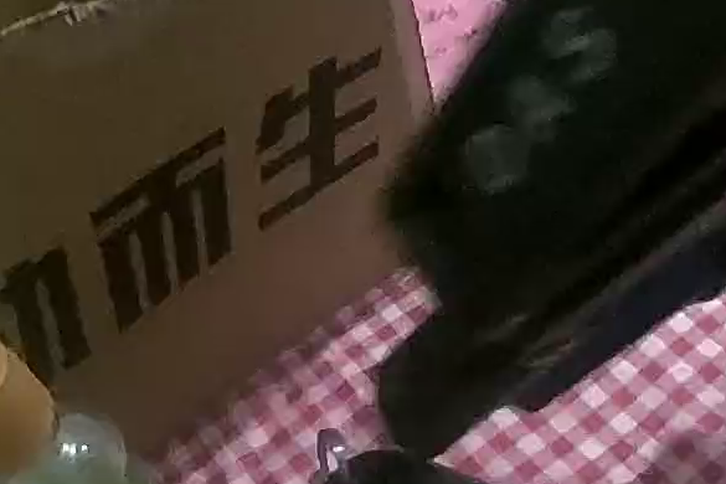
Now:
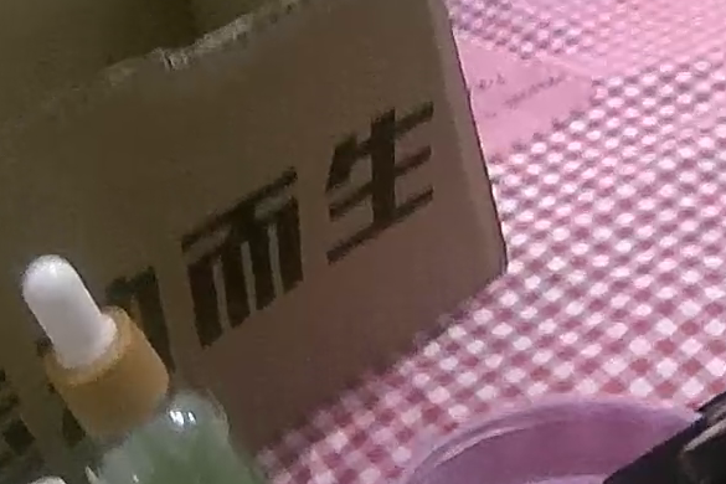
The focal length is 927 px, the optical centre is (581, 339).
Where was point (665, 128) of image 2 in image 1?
hidden
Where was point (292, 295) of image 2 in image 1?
[218, 269]
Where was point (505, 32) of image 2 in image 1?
out of view
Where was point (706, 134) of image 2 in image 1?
hidden
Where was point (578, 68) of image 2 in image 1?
out of view
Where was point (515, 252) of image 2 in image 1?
hidden
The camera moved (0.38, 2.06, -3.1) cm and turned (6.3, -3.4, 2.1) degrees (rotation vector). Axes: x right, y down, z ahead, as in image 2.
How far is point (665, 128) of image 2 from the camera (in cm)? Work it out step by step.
In image 1: hidden, so can't triangulate
Depth by eye ≈ 33.3 cm
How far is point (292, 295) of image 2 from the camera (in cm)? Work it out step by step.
In image 1: (218, 269)
Lens distortion: too large to triangulate
Depth by eye ≈ 22.2 cm
